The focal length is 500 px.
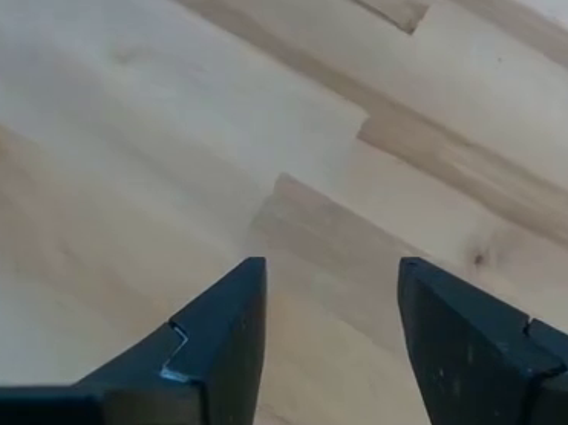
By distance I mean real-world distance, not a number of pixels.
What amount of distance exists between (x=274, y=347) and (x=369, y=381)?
0.137ft

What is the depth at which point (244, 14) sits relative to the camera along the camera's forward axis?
22.7cm

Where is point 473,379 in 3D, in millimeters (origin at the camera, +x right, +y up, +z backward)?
(28, -25, -73)

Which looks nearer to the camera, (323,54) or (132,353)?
(132,353)

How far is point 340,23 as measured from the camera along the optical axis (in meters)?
0.229

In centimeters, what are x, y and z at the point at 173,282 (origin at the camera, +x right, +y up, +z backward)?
(-4.6, -2.9, -20.9)

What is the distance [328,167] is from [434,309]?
13.8 centimetres

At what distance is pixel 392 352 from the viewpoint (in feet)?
0.687

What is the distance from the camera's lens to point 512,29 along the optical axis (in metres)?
0.232

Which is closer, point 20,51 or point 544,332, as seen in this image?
point 544,332

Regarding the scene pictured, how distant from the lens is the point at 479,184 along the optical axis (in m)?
0.221

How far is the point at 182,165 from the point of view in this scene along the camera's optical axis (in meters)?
0.216

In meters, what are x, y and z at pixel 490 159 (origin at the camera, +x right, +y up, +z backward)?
(0.094, 0.024, -0.223)

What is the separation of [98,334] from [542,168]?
0.206 metres

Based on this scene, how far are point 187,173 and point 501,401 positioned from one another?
6.73 inches

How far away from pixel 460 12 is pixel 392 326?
0.149m

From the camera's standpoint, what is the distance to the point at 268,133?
220mm

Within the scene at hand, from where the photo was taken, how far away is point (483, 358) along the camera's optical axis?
0.070 m

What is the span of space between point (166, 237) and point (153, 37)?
0.090 m

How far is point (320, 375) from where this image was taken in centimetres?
20.7
